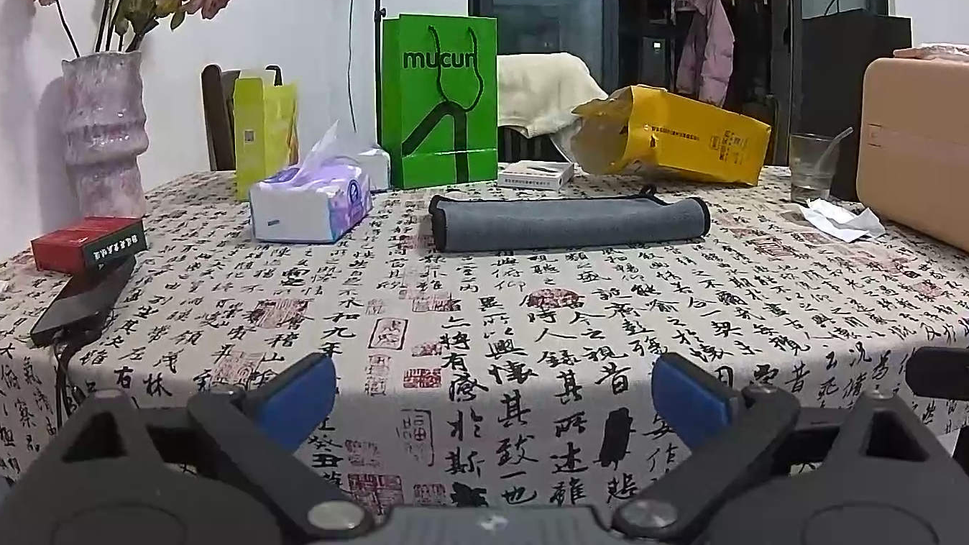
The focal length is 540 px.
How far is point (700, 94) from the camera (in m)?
2.82
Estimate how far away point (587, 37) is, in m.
2.33
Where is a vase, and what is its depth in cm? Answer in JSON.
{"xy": [104, 116], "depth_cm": 55.0}
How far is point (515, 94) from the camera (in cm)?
168.3
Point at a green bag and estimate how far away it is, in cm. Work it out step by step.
Pixel: (440, 64)
Opposite edges: (382, 101), (497, 101)
Size in the image = 497 - 382 = 115 px
Actual size ~ 18.2 cm
Distance = focal length * actual size / size in the image = 540 * 18.2 / 115 = 85.5 cm
